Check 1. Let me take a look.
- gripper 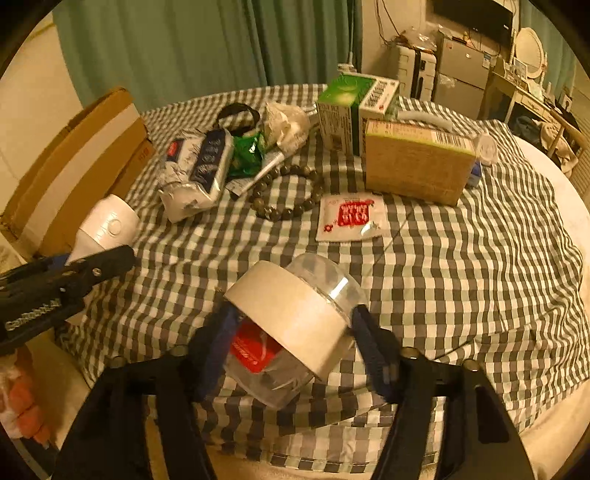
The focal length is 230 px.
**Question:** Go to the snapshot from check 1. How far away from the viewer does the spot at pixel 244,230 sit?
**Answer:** Maybe 8.6 inches.

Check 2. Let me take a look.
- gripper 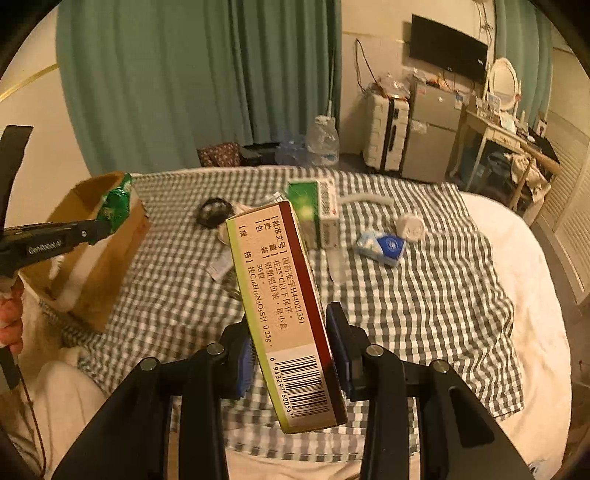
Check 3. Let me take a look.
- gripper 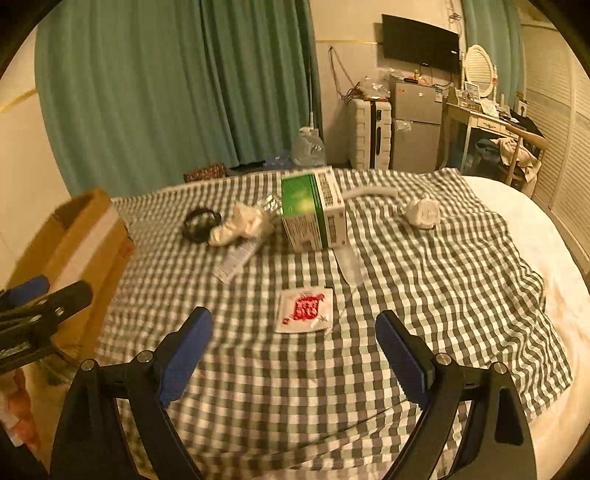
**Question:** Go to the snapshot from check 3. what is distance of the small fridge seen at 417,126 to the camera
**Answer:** I'd say 51.1 inches.

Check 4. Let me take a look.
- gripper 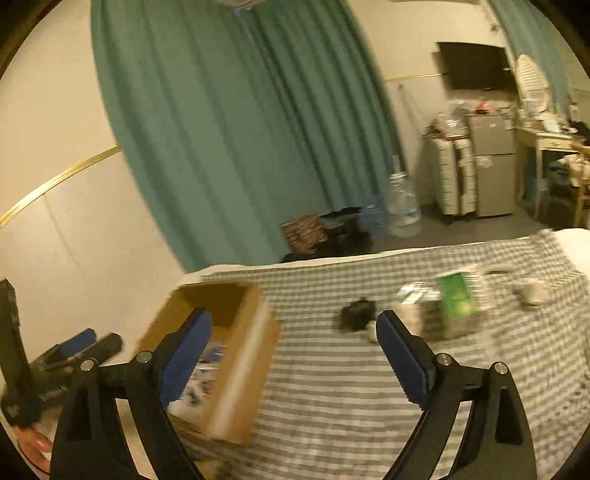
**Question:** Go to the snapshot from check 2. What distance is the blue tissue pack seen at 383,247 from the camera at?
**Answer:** 13.1 inches from the camera.

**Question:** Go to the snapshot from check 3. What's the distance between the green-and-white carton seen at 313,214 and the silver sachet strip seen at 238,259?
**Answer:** Estimated: 5.2 inches.

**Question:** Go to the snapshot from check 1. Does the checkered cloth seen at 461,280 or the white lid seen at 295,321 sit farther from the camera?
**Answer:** The checkered cloth is the more distant one.

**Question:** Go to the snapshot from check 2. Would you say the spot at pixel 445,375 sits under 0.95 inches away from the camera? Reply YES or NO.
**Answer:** NO

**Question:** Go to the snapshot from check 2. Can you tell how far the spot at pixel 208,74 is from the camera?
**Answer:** Depth: 48.5 inches.

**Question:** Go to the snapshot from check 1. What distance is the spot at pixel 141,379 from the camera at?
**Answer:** I'd estimate 2.2 inches.

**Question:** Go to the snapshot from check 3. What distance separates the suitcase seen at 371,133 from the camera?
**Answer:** I'd say 55.2 inches.

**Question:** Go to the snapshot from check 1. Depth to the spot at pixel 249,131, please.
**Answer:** Roughly 11.9 inches.

